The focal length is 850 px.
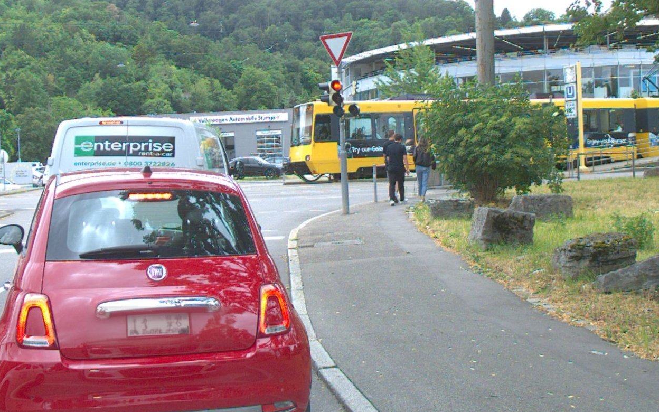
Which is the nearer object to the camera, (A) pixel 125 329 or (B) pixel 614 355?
(A) pixel 125 329

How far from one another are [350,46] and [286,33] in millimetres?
21792

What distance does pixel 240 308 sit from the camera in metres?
4.14

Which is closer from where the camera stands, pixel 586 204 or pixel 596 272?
pixel 596 272

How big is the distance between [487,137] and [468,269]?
26.1 ft

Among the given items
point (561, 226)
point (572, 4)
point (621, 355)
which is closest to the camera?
point (621, 355)

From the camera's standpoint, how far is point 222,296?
408 cm

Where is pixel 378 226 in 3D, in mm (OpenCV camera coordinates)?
(906, 357, 15790)

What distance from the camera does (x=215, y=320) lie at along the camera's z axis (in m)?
4.14

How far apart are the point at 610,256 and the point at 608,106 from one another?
36814 millimetres

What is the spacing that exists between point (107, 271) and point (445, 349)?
326 centimetres

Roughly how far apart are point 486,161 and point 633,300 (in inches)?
394

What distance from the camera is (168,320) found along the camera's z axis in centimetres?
406

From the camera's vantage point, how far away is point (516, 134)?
17784mm

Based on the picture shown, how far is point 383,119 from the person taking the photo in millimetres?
40642

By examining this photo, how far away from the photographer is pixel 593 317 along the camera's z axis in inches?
298

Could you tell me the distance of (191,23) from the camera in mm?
47946

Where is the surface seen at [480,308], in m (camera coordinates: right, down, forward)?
(1.43, 0.93, 8.22)

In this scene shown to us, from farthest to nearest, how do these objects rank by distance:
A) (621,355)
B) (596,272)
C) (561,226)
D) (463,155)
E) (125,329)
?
(463,155) > (561,226) > (596,272) > (621,355) > (125,329)

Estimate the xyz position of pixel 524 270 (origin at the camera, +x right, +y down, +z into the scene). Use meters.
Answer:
(2.20, 0.69, 9.78)

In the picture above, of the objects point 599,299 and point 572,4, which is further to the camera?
point 572,4

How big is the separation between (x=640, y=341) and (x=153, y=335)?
13.7 ft

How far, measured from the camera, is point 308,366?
4.22 meters
